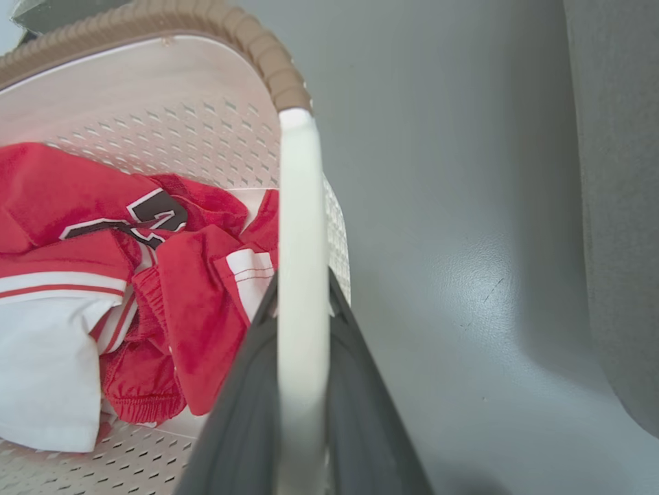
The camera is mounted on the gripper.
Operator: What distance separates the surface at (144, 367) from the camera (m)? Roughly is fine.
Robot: 0.22m
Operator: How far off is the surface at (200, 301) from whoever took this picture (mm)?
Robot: 193mm
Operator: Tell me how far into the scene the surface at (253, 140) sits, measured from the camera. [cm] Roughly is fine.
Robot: 17cm
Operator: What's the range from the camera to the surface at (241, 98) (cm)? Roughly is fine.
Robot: 14cm
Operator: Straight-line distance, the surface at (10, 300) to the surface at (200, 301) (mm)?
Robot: 116mm
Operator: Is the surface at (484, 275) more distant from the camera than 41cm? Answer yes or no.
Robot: no
